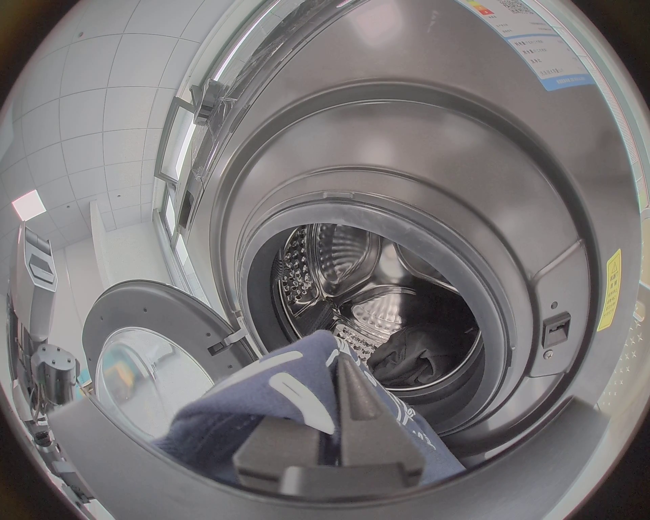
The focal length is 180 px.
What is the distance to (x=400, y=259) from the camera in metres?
0.375

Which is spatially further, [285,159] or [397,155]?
[285,159]

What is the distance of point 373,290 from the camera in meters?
0.452

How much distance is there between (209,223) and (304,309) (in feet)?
1.144

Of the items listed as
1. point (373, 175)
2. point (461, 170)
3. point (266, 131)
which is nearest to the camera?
point (461, 170)

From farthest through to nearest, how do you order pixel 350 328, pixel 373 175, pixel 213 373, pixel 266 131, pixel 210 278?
pixel 350 328 → pixel 210 278 → pixel 213 373 → pixel 266 131 → pixel 373 175

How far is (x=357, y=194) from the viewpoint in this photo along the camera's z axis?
4.23 inches

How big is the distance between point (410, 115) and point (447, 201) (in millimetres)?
52

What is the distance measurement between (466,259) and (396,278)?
334mm

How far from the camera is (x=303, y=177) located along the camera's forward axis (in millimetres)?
127

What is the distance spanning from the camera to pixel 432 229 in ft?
0.292

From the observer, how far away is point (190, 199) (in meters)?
0.232

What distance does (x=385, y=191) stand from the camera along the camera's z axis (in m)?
0.099

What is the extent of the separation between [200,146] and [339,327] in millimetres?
540

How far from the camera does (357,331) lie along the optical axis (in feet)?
1.676

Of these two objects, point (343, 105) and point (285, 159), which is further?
point (285, 159)

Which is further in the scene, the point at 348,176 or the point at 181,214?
the point at 181,214

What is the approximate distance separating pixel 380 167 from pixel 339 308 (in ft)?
1.621

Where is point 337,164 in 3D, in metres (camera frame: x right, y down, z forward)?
(0.008, -0.065, 0.110)

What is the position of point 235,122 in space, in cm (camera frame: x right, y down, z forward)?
(-8.6, -13.2, 13.1)

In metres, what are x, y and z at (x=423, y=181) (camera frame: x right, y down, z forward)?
(0.055, -0.044, 0.086)

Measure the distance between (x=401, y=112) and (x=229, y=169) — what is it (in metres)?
0.169

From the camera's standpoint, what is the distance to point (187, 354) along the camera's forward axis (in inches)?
9.03
